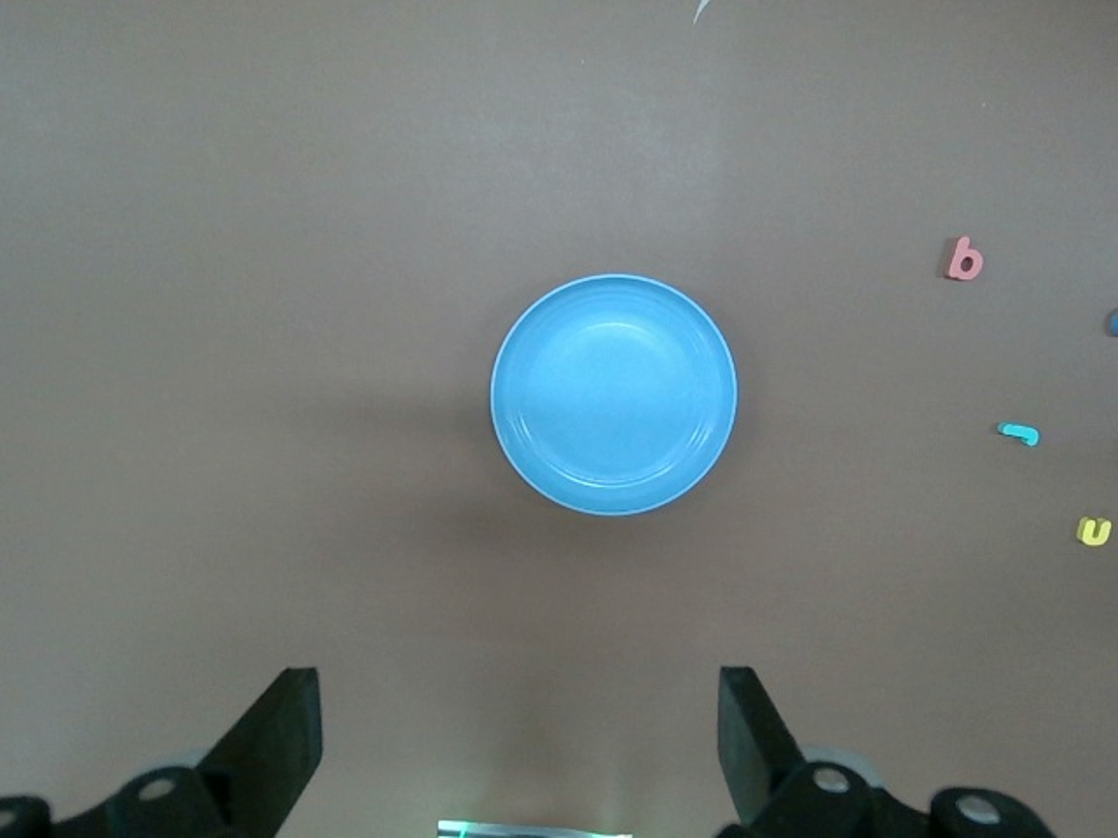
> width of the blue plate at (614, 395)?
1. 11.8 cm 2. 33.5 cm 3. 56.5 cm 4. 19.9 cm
4. 19.9 cm
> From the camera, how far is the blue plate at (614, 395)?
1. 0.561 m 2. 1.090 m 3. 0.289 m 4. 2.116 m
1. 0.561 m
